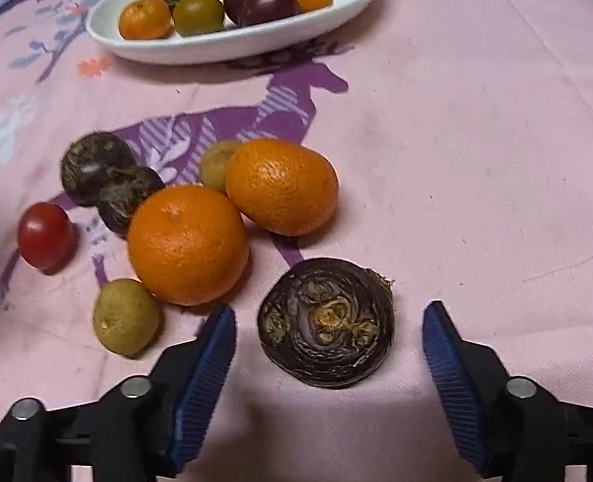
Question: Which is closer: pixel x=70, y=272, pixel x=36, y=25?
Answer: pixel x=70, y=272

Question: Checking: how far is pixel x=62, y=232 from pixel x=492, y=123? A rough figure will do. Write numbers in words.
Answer: two hundred twenty-three millimetres

Question: Depth of pixel x=62, y=232 from the viewer? A rough figure will do. Write numbers in words.
Answer: one hundred sixty-two millimetres

Question: What is the distance between the camera and pixel x=469, y=200? A rough figure will do. Write numbers in words.
Answer: one hundred sixty-four millimetres

